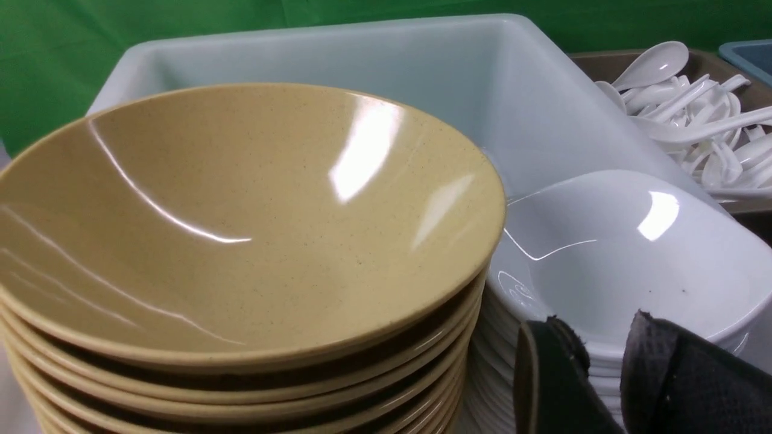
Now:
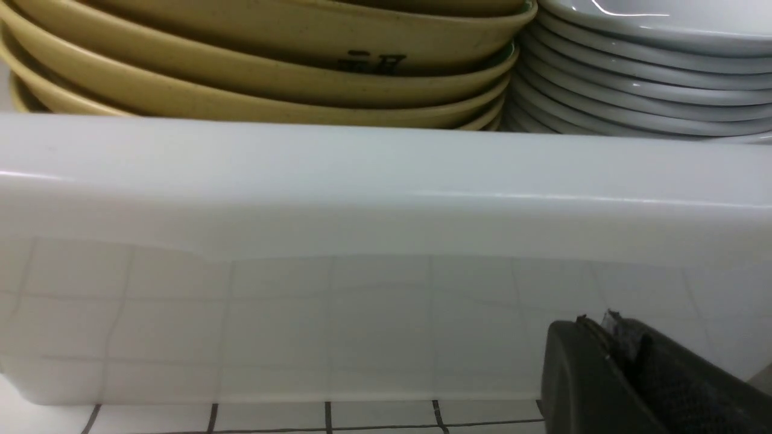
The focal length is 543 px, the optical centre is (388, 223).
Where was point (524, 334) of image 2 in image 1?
out of view
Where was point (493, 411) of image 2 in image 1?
out of view
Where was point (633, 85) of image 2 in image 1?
hidden
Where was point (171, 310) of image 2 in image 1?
out of view
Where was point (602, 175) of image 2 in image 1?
out of view
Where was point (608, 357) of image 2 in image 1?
on the gripper
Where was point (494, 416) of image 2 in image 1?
out of view
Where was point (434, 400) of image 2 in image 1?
out of view
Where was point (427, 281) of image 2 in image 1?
out of view
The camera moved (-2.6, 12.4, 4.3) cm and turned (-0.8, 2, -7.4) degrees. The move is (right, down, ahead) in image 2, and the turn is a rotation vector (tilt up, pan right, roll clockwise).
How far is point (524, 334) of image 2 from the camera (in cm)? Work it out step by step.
In image 1: out of view, so can't triangulate
Estimated depth ≈ 20.6 cm
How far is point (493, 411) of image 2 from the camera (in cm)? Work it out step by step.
In image 1: out of view, so can't triangulate
Estimated depth ≈ 25.8 cm
